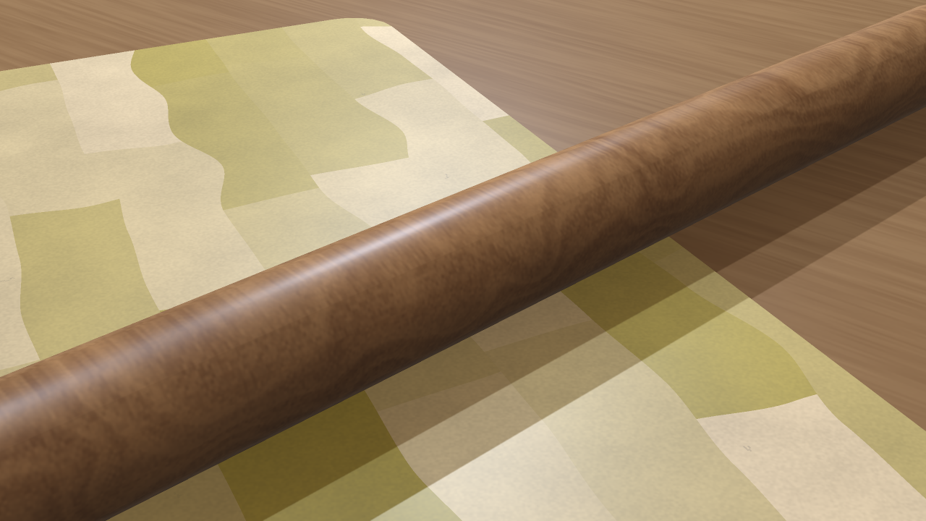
What's nearer the camera in this picture, the surface at (328, 238) or the surface at (320, 328)? Answer in JSON. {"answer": "surface at (320, 328)"}
Can you tell me whether the surface at (301, 244) or the surface at (548, 489) is closer to the camera? Answer in JSON. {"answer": "surface at (548, 489)"}
Work out how far the surface at (597, 179) is from the camera's viewpoint. I need it in centimeters. Answer in JSON. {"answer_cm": 21.0}
Please tell me whether the surface at (297, 105) or the surface at (703, 116) is farther from the camera. Answer in JSON. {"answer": "surface at (297, 105)"}
